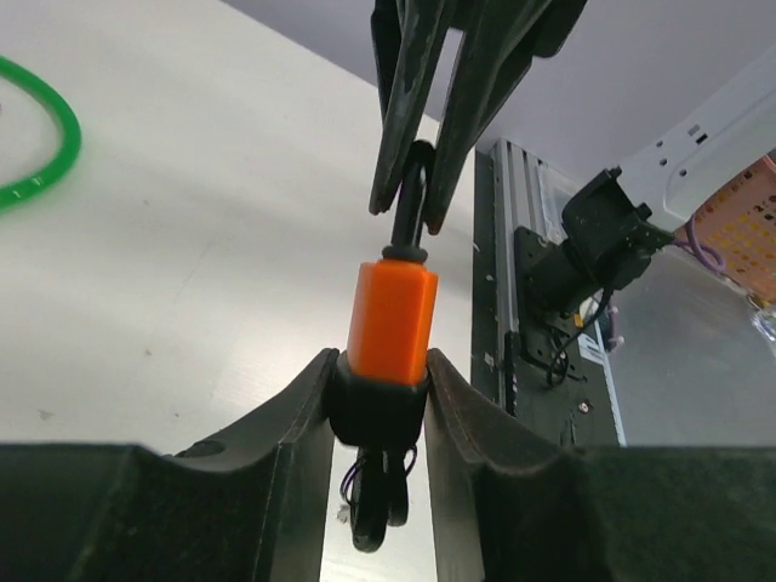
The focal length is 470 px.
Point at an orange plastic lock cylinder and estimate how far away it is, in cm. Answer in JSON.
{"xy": [397, 290], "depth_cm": 10.5}
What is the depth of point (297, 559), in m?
0.07
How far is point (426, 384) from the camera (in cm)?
11.2
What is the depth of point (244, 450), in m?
0.07
